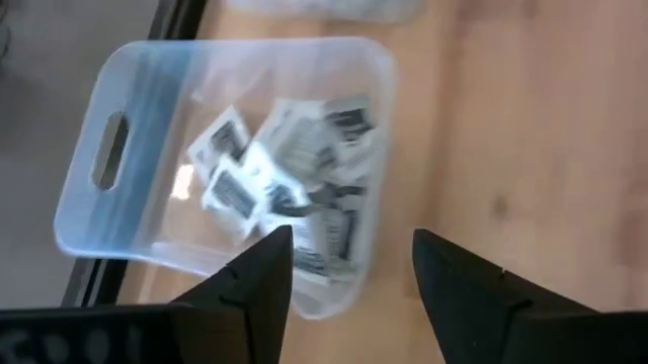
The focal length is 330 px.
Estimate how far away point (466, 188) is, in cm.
21.1
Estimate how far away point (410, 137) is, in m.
0.229
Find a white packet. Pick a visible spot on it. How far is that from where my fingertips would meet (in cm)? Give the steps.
Where the fingertips would meet: pixel (357, 242), depth ≈ 11.0 cm
White packet: pixel (224, 140), depth ≈ 26.1 cm
Forward = object depth - fingertip depth = 26.1 - 11.0 = 15.1 cm
Right of the fingertips ≈ -9.2 cm
Down from the fingertips ≈ -5.5 cm
Straight-line distance = sqrt(forward^2 + right^2 + down^2) = sqrt(15.1^2 + (-9.2)^2 + (-5.5)^2) = 18.5 cm
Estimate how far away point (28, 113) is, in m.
1.675
